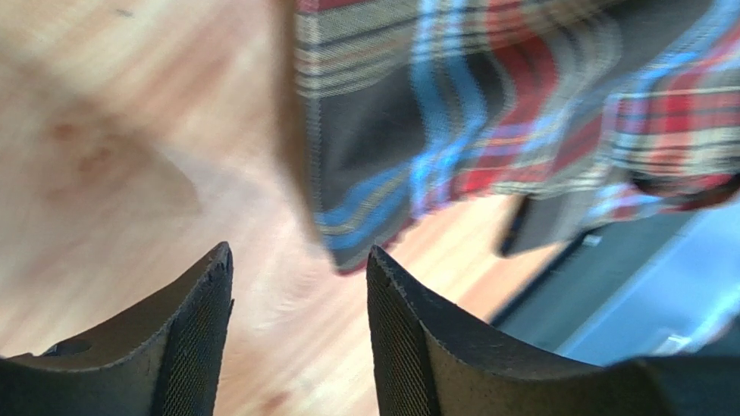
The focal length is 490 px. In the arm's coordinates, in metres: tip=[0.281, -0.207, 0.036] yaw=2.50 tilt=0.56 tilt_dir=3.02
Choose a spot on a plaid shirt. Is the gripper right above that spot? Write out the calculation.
Plaid shirt: at (538, 53)
Spot straight below the gripper: (259, 208)
Offset right in the image ≈ 0.105 m
Offset up in the image ≈ 0.043 m
Image right, in the arm's axes = (cos(yaw), sin(yaw)) = (cos(2.50), sin(2.50)) = (-0.801, 0.598)
Image up, in the arm's axes = (-sin(yaw), cos(yaw)) = (-0.598, -0.801)
Move = offset right × image right + offset up × image up = 0.105 × (-0.801, 0.598) + 0.043 × (-0.598, -0.801) = (-0.110, 0.028) m
Goal = tip + move = (0.281, -0.207) + (-0.110, 0.028) = (0.171, -0.179) m
Length of the move = √((-0.110)² + 0.028²) = 0.114 m
Lined up (within 0.02 m)? 0.114 ≥ 0.02, so no
